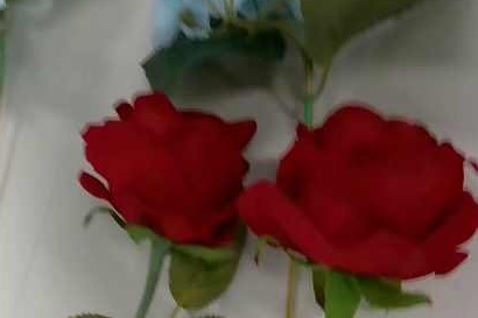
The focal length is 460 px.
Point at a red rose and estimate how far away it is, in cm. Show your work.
Position in the image: (358, 190)
Edges: (286, 155), (465, 240)
Size in the image = sqrt((465 - 286)**2 + (240 - 155)**2) = 198 px
Physical size ~ 6.8 cm
Distance from the camera = focal length * physical size / size in the image = 460 * 6.8 / 198 = 15.8 cm
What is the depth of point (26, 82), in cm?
35.3
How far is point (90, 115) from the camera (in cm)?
31.5
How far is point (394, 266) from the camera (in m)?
0.157
